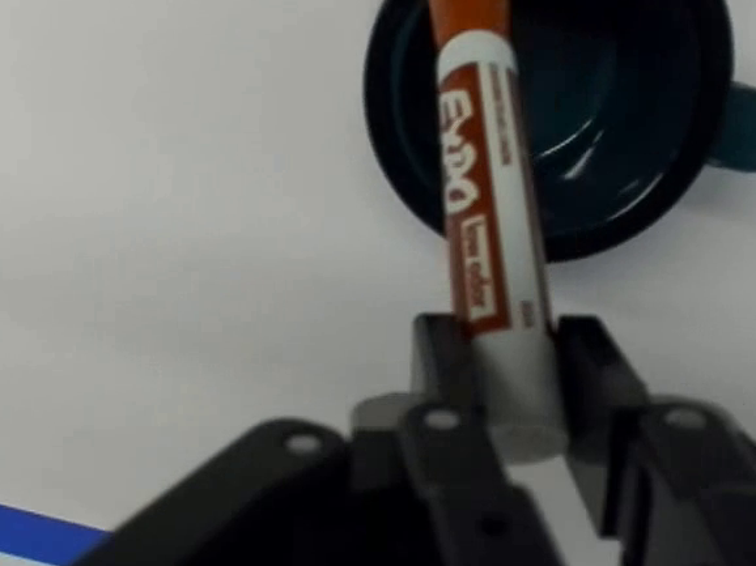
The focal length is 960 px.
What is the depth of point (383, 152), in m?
0.271
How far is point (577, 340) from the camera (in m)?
0.156
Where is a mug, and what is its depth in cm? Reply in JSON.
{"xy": [641, 114], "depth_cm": 30.8}
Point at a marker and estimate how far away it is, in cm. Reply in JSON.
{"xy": [496, 245], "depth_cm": 18.6}
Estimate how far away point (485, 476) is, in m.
0.113
